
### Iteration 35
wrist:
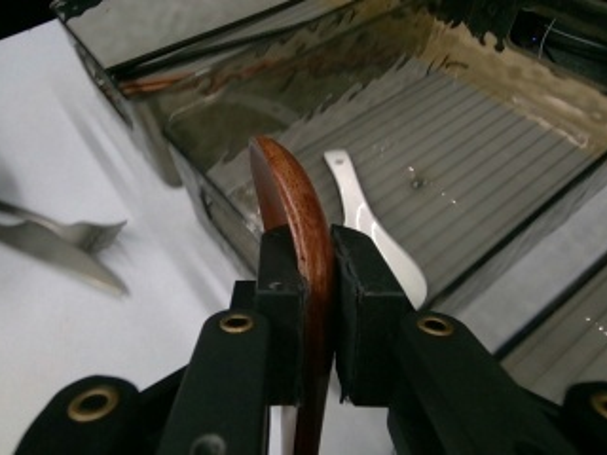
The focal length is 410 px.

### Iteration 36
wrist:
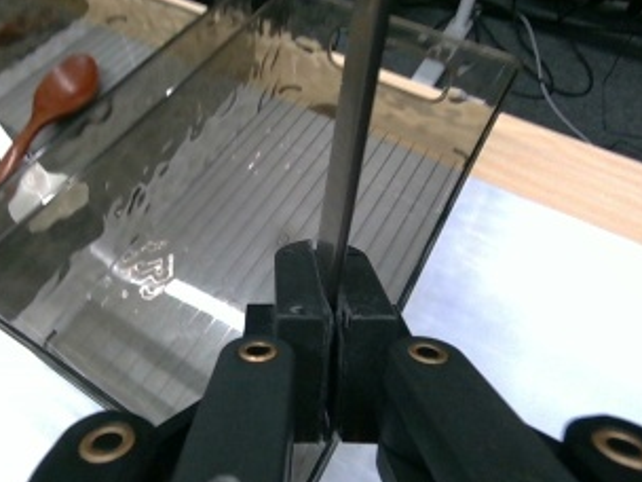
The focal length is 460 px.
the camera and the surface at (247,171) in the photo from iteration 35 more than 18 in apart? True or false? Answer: False.
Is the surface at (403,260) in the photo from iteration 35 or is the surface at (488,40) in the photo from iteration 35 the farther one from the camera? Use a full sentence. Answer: Between the surface at (403,260) in the photo from iteration 35 and the surface at (488,40) in the photo from iteration 35, the one lying at greater depth is the surface at (488,40) in the photo from iteration 35.

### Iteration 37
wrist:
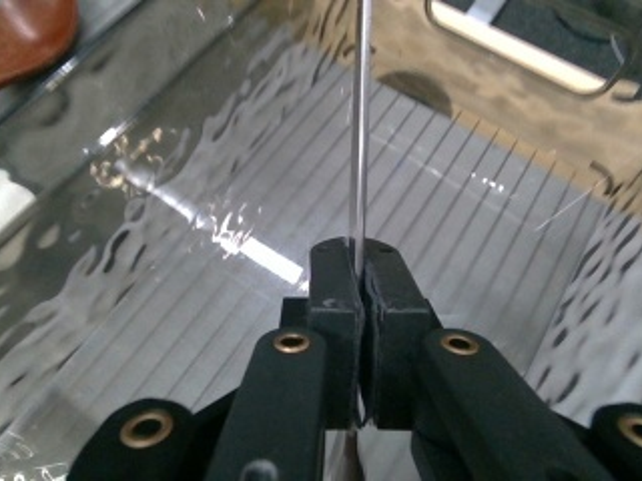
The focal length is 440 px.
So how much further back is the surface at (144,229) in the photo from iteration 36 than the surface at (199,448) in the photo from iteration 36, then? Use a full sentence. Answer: The difference in camera distance, the surface at (144,229) in the photo from iteration 36 minus the surface at (199,448) in the photo from iteration 36, is 8.7 in.
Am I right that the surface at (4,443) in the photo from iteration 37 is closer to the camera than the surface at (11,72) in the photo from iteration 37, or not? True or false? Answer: True.
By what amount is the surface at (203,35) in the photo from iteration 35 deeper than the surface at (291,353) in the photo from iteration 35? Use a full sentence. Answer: Relative to the surface at (291,353) in the photo from iteration 35, the surface at (203,35) in the photo from iteration 35 is further back by 11.9 in.
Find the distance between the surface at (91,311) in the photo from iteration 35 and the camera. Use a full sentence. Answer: The range from the camera to the surface at (91,311) in the photo from iteration 35 is 9.1 in.
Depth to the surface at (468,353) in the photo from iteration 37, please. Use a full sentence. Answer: The distance from the camera to the surface at (468,353) in the photo from iteration 37 is 2.7 in.
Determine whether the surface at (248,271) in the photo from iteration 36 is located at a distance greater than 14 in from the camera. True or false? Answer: False.
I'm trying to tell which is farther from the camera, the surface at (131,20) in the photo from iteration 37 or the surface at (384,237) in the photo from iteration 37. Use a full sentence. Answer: Of the surface at (131,20) in the photo from iteration 37 and the surface at (384,237) in the photo from iteration 37, the more remote from the camera is the surface at (384,237) in the photo from iteration 37.
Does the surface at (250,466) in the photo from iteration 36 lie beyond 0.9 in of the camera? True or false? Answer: True.
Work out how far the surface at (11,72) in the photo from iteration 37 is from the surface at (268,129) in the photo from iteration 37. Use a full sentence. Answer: Measured point to point, the surface at (11,72) in the photo from iteration 37 and the surface at (268,129) in the photo from iteration 37 are 4.7 in apart.
